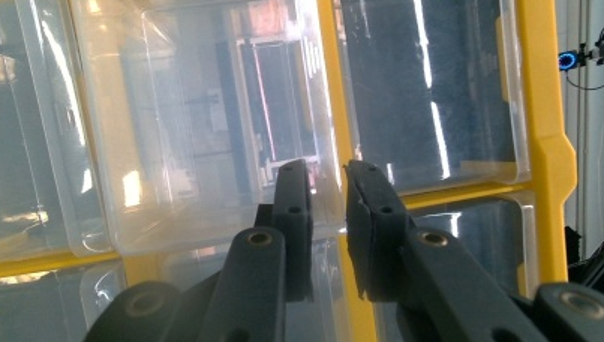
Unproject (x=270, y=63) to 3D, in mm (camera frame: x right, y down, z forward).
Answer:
(-13, -44, 132)

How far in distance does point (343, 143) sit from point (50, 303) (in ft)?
0.492

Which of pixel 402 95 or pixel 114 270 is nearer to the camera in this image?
pixel 114 270

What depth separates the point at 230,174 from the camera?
137 mm

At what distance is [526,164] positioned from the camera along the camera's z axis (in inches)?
5.87

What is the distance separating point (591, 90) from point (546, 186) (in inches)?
70.23

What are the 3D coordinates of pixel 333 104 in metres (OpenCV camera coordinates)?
(0.012, -0.026, 0.126)

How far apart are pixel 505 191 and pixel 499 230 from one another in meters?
0.020

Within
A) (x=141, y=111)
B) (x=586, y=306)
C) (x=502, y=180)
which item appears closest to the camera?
(x=586, y=306)

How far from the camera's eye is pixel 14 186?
0.142 metres

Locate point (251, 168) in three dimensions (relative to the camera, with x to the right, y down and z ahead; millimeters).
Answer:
(-21, -1, 137)

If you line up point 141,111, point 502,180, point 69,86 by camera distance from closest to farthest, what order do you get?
1. point 69,86
2. point 141,111
3. point 502,180

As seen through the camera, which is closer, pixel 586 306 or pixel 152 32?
pixel 586 306

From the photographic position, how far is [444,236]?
0.239 ft

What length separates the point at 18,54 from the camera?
0.447 ft

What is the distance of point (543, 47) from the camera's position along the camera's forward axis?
14.5 cm

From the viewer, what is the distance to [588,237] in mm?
1721

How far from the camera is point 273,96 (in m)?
0.134

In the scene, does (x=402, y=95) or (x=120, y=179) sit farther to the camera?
(x=402, y=95)

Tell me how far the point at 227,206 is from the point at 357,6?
0.354 ft

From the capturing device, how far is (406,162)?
158mm
